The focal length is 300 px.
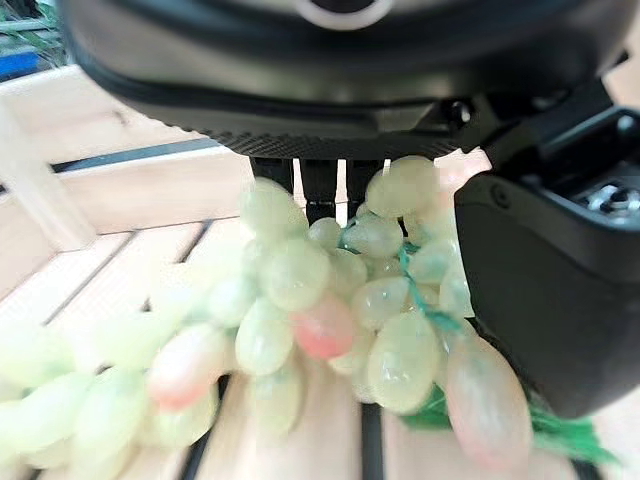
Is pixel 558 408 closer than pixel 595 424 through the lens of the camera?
Yes

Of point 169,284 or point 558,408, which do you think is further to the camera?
point 169,284

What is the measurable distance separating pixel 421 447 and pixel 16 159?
0.34 metres

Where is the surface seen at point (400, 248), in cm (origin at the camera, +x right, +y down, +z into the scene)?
(2.4, 0.0, 11.1)

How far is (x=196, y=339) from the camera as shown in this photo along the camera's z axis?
4.42 inches

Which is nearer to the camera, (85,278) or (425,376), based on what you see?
(425,376)

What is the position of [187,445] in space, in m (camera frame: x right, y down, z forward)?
(-0.057, 0.075, 0.116)

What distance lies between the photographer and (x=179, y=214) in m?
0.27

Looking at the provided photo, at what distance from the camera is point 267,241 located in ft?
0.34

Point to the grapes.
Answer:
(330,301)

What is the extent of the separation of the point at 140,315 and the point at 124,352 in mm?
17

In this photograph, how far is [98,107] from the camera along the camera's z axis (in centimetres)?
22.3

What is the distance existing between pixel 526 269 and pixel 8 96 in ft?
1.11

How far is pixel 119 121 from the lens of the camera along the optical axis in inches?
9.00

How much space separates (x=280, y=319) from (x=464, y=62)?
86 mm

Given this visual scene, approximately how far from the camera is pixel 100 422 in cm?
10.5

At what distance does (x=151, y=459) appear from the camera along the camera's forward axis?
0.11 metres

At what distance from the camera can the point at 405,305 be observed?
0.10 meters
